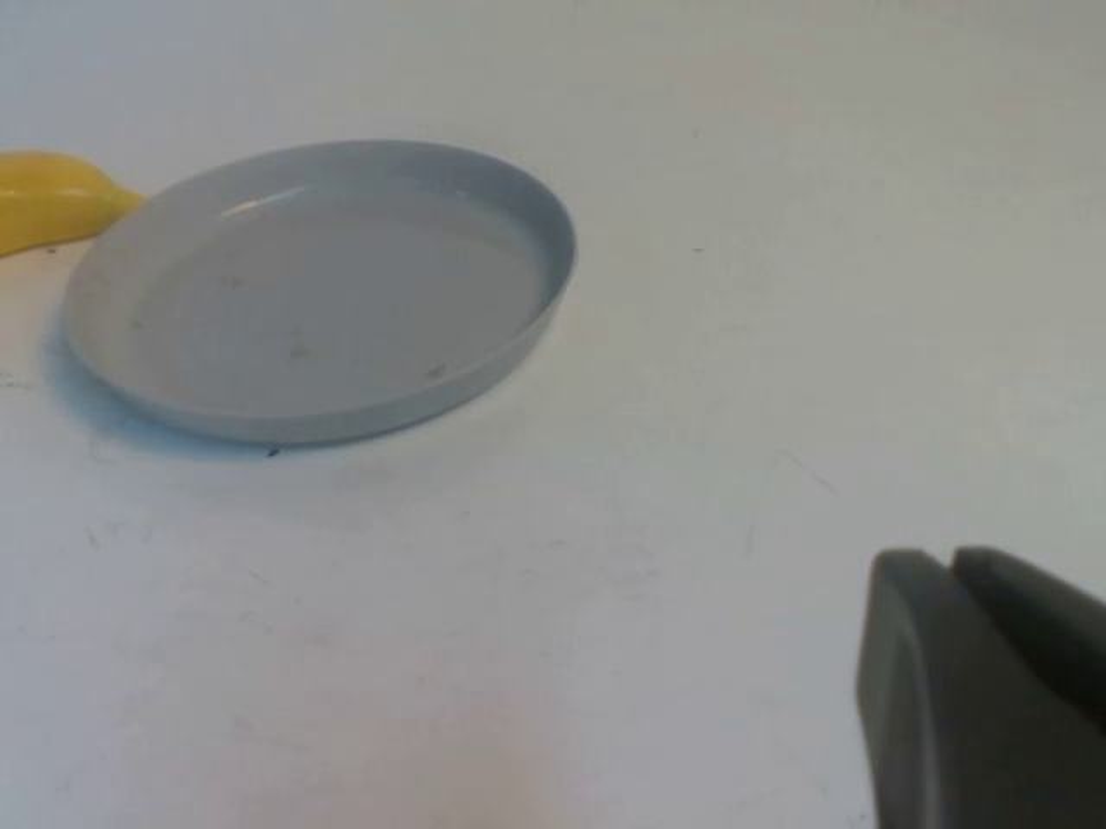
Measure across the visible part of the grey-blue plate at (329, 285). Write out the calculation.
True size ≈ 19.1 cm
Edges: (63, 323), (573, 266)
Size in pixels = √((573 − 63)² + (323 − 266)²) = 513 px
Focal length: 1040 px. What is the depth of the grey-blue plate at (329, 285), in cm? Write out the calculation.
Depth = focal length × true size / size in pixels = 1040 × 19.1 / 513 = 38.7 cm
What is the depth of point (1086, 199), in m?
0.466
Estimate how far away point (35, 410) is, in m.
0.375
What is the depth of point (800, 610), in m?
0.297
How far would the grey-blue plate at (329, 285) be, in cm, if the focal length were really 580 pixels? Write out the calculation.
Depth = focal length × true size / size in pixels = 580 × 19.1 / 513 = 21.6 cm
